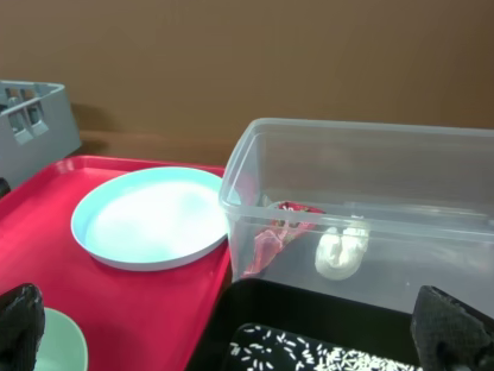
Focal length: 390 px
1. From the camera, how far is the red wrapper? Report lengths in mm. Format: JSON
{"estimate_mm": 280}
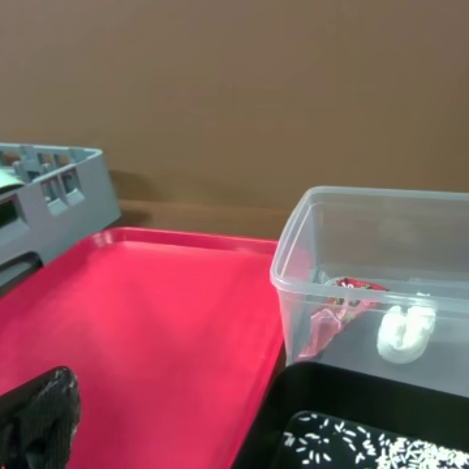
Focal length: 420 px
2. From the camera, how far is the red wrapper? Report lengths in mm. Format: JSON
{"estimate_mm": 282}
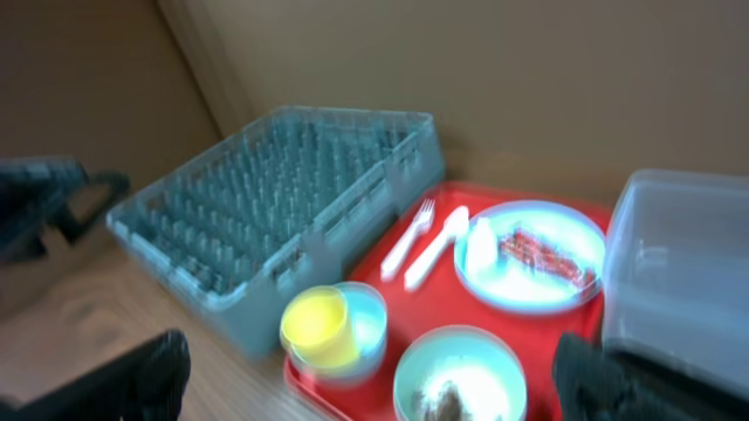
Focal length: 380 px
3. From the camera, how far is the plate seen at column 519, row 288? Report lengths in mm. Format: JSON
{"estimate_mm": 464}
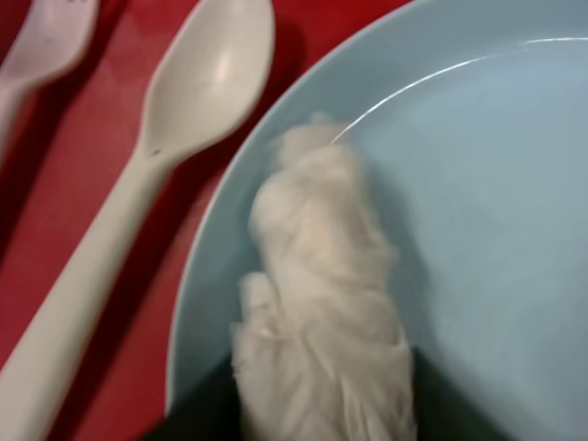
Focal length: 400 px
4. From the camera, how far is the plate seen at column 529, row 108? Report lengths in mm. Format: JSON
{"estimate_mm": 104}
